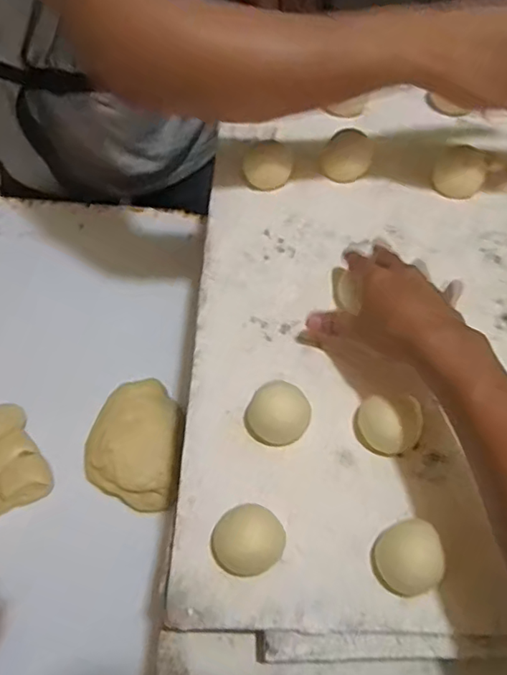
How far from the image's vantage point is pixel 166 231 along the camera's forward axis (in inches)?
33.37

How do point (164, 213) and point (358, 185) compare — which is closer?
point (358, 185)

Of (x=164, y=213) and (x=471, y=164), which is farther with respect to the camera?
(x=164, y=213)

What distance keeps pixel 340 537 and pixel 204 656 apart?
0.428ft

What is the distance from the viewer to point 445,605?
355 mm

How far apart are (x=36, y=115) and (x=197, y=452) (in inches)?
22.38

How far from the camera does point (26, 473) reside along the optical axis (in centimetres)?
61.4

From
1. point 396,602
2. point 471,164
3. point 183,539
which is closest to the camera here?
point 396,602

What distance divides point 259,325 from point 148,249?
40.7cm

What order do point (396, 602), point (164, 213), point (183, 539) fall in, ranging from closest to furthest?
point (396, 602), point (183, 539), point (164, 213)

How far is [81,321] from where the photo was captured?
864 mm

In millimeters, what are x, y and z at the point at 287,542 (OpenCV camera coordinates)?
(24, 148, 387)

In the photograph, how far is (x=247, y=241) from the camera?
1.796 feet

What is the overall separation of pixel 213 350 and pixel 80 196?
1.720ft

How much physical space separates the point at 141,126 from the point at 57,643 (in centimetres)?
66.0

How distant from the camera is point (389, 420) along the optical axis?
16.03 inches

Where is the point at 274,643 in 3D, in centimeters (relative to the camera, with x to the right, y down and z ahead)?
(1.4, 20.6, 35.3)

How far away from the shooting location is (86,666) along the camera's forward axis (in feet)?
1.892

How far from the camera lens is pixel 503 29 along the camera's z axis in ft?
1.481

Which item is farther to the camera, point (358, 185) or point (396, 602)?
point (358, 185)

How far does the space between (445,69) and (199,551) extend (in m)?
0.425

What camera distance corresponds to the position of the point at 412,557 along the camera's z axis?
0.352 meters

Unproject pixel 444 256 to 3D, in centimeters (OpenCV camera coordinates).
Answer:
(17.5, -7.2, 52.0)
